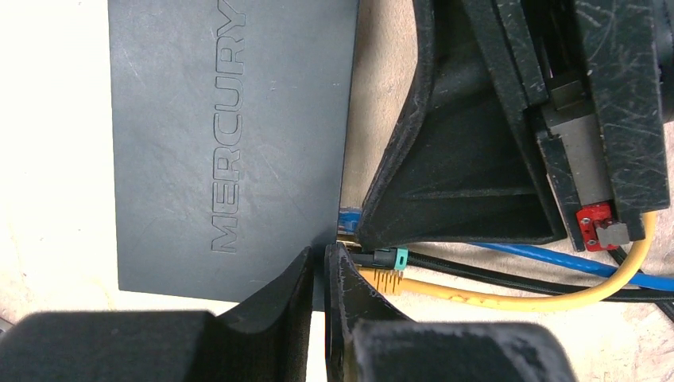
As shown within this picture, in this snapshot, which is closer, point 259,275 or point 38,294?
point 259,275

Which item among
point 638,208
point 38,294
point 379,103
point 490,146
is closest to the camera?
point 638,208

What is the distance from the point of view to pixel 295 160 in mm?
145

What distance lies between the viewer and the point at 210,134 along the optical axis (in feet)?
0.468

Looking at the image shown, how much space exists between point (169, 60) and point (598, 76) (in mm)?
143

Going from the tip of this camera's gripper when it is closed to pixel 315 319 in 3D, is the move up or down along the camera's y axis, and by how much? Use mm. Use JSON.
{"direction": "down", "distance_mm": 44}

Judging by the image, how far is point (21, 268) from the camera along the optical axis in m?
0.186

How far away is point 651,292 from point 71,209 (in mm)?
303

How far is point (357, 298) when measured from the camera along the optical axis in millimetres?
87

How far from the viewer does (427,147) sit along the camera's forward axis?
0.381 ft

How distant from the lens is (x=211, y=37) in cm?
13.5

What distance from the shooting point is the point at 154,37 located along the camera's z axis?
0.443 ft

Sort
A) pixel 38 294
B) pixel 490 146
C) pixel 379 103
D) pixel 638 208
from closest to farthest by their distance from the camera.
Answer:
1. pixel 638 208
2. pixel 490 146
3. pixel 379 103
4. pixel 38 294

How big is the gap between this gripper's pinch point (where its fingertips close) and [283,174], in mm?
37

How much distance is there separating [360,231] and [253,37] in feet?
0.300

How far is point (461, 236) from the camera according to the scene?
0.136 m

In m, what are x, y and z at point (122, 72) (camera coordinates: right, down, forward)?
(-0.090, -0.050, 0.138)

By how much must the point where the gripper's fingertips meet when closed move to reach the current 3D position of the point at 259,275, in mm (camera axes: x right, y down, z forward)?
(-30, 13, 7)

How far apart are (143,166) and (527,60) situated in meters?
0.147

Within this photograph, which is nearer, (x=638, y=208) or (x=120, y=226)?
(x=638, y=208)

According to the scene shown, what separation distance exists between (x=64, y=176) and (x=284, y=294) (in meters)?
0.158

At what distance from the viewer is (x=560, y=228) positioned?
0.359 ft

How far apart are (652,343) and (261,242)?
21.6 cm

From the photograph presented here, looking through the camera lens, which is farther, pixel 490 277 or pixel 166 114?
pixel 490 277

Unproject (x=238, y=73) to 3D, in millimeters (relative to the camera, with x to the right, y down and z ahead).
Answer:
(-42, -49, 138)

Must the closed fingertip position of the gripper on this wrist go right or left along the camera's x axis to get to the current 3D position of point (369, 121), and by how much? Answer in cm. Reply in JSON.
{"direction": "right", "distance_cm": 2.1}

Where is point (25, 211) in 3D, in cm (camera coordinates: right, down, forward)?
(-16.9, 0.9, 17.9)
